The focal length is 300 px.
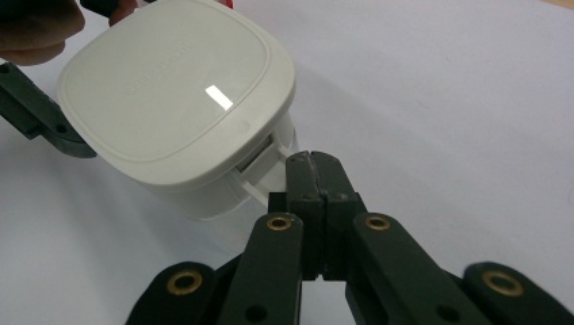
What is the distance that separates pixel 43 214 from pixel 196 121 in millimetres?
215

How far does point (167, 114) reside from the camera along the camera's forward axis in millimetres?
107

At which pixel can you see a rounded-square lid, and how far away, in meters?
[169, 87], 0.112 meters

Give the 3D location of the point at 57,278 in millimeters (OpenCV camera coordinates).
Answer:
(-159, 81, 203)

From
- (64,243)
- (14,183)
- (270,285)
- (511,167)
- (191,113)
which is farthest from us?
(14,183)

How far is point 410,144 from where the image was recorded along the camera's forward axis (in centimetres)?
20.4

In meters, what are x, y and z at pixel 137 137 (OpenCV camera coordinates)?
(-0.053, -0.009, 0.105)

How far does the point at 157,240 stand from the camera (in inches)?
7.96

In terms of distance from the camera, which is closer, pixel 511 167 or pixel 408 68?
pixel 511 167

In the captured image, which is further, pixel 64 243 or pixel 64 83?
pixel 64 243

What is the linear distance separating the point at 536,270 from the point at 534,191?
0.047 metres

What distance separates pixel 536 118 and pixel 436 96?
63mm

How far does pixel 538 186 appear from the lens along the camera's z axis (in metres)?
0.173

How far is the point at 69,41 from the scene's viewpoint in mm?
359

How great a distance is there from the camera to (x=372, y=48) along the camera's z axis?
25.9 centimetres

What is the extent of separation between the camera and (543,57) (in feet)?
0.721

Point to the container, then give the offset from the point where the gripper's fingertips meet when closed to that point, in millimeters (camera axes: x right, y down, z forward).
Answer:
(180, 113), offset (-47, -24, -6)

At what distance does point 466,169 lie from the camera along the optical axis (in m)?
0.187

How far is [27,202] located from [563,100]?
41.3cm
